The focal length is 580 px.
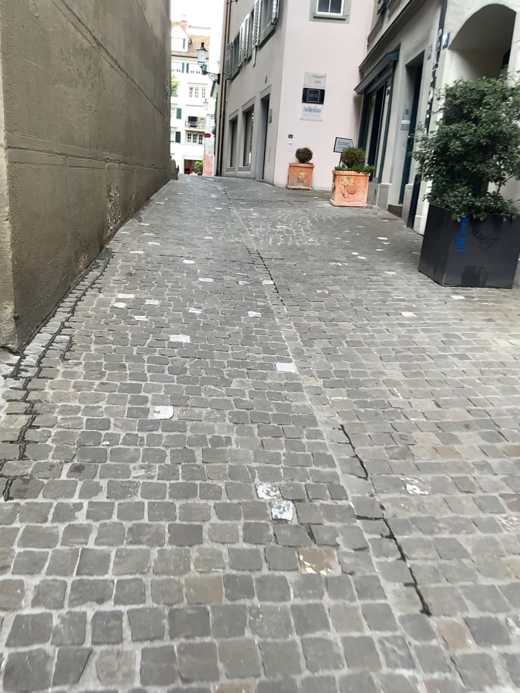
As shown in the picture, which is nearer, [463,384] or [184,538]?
[184,538]

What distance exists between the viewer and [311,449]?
235cm

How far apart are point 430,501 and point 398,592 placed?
0.48m

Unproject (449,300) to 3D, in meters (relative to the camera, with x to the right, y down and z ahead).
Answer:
(1.44, -0.29, 4.34)

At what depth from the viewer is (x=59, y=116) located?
345 cm

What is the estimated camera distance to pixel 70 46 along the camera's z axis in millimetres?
3732

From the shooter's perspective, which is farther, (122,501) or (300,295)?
(300,295)

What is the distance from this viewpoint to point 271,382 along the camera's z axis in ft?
9.51

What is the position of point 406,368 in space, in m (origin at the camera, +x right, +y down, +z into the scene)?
(0.81, 0.16, 3.15)

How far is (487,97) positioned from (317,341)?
2356 mm

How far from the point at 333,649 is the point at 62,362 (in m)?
1.87

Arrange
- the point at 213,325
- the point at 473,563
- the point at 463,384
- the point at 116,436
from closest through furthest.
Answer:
the point at 473,563
the point at 116,436
the point at 463,384
the point at 213,325

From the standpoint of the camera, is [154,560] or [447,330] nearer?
[154,560]

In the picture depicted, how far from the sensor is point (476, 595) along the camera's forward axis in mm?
1693

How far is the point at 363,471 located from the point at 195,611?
3.11 feet

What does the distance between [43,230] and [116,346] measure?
0.73 metres

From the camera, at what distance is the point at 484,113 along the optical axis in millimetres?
4223

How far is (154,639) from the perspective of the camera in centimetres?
143

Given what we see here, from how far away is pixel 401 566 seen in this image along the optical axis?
179cm

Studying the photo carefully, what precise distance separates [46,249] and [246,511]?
1954 millimetres

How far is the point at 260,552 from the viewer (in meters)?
1.76

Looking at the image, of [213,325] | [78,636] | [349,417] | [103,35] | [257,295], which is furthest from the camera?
[103,35]

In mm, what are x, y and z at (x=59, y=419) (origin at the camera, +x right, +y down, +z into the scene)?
(-799, 324, 2307)
